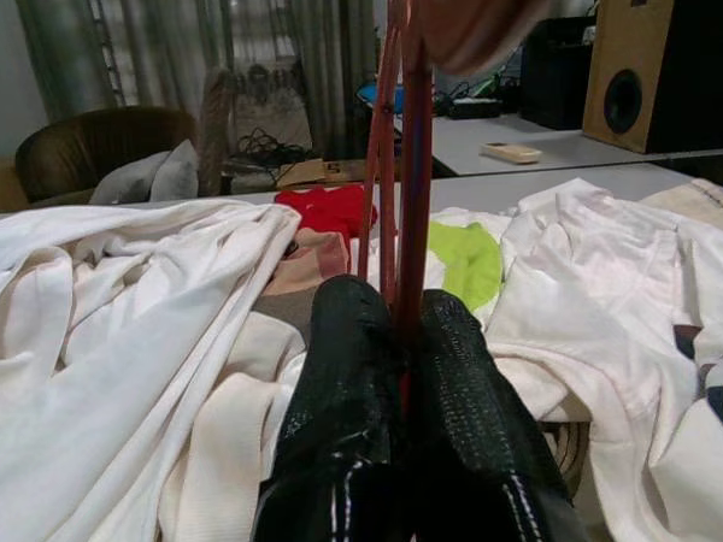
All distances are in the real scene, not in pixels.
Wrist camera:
Input: What is the Euclidean distance between the spot at pixel (86, 482) and the spot at pixel (413, 133)?
Output: 20.8 centimeters.
Input: Tell which is farther away: the spot at pixel (569, 412) or the spot at pixel (98, 354).
Output: The spot at pixel (98, 354).
Input: which one is more distant the spot at pixel (591, 426) or the spot at pixel (413, 133)
Output: The spot at pixel (591, 426).
Input: I want to know how far the spot at pixel (599, 62) is from the spot at pixel (591, 426).
Output: 94.0 centimeters.
Input: What's the depth to the spot at pixel (509, 234)?
Output: 41.5 centimeters.
Input: I need the depth offset of the spot at pixel (599, 62) relative to the spot at pixel (86, 482), please.
Output: 72.5 centimeters.
Input: Measure the spot at pixel (98, 354) to the spot at pixel (569, 412), straight line.
Output: 20.7 centimeters.
